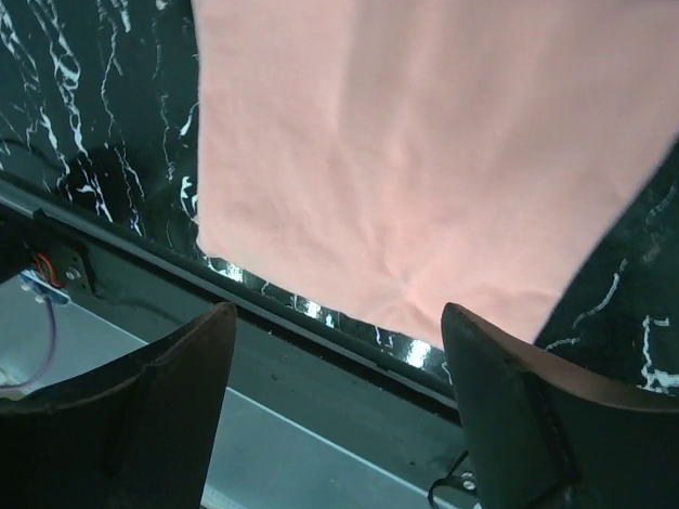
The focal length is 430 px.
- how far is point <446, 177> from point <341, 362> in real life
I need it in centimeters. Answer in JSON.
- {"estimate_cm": 21.5}
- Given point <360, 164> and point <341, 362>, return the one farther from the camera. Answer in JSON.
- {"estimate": "point <341, 362>"}
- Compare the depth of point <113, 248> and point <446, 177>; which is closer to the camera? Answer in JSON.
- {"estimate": "point <446, 177>"}
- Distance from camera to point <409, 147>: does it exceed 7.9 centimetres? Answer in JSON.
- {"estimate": true}
